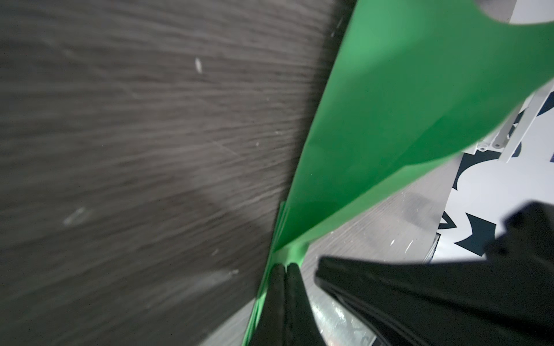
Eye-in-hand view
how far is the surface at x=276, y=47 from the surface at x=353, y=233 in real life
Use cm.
13.2 centimeters
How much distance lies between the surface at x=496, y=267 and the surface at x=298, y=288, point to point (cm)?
6.9 centimeters
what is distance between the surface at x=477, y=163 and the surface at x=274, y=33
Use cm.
65.4 centimeters
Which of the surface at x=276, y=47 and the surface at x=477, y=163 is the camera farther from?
the surface at x=477, y=163
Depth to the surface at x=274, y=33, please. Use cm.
6.0 centimeters
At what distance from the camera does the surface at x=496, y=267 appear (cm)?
6.6 centimeters
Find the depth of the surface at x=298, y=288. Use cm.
7.5 centimeters
